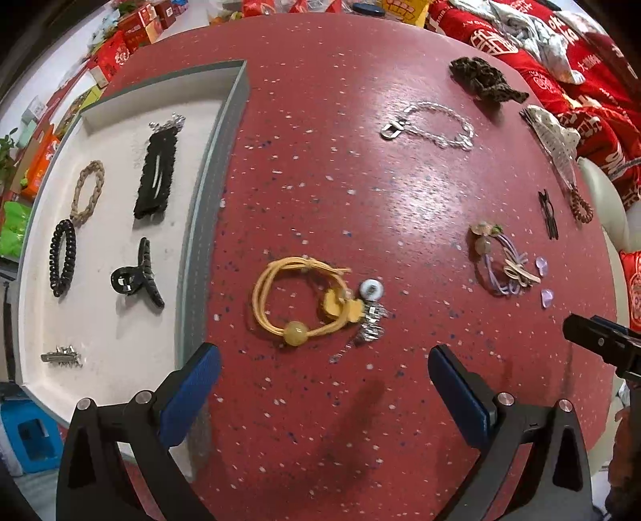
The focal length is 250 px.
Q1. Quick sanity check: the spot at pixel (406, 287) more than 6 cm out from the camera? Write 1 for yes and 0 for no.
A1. 1

